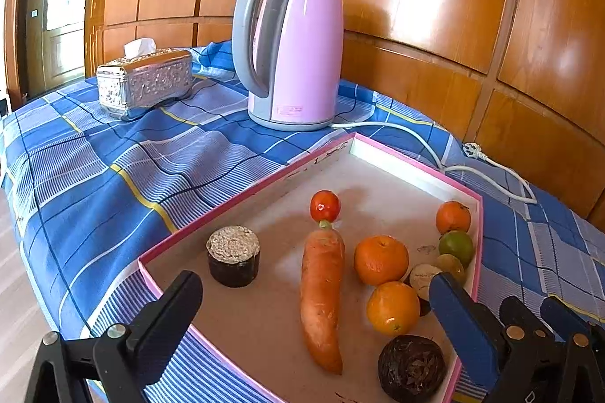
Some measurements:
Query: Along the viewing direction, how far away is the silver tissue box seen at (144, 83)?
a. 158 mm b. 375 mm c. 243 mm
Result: b.
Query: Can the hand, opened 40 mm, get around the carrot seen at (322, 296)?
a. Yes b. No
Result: a.
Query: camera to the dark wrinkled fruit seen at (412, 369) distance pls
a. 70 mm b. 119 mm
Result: b.
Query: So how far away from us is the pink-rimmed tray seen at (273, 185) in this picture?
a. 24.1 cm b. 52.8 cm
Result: a.
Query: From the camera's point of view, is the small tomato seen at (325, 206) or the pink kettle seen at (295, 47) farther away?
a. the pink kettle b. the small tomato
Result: a.
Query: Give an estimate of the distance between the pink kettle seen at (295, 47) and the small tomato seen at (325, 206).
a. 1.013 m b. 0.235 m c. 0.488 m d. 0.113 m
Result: b.
